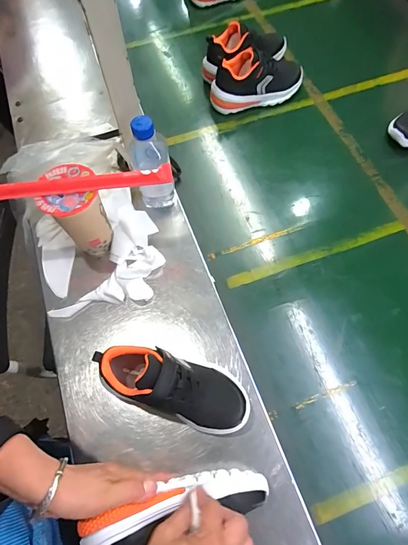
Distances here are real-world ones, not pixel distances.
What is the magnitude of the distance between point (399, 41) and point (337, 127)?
468 millimetres

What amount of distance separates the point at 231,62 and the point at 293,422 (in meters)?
0.684

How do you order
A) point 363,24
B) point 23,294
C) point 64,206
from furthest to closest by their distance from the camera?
1. point 23,294
2. point 363,24
3. point 64,206

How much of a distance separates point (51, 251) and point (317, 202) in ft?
1.593

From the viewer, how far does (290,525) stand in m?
0.408

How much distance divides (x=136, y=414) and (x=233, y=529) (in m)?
0.217

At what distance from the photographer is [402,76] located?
79.0 cm

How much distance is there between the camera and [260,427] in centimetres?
45.8

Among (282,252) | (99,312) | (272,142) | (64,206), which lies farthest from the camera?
(272,142)

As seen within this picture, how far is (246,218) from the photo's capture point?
0.645m

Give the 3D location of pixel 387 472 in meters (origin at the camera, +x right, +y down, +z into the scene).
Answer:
(0.248, 0.270, 0.454)

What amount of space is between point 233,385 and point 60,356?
26.6 centimetres

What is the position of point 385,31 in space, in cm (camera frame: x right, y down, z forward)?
(48.2, -63.8, 95.5)

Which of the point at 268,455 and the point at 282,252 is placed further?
the point at 282,252

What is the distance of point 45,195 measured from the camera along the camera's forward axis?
0.482m

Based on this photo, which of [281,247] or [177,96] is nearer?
[281,247]

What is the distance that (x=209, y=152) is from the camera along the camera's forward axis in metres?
0.719

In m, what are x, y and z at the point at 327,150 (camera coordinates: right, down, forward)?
(0.249, -0.244, 0.710)

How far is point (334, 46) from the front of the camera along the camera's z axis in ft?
3.230

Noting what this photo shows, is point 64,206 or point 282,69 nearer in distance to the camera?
point 64,206

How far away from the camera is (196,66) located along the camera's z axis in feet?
2.690

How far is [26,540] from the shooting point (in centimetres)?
34.5

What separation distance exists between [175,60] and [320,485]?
91.0cm
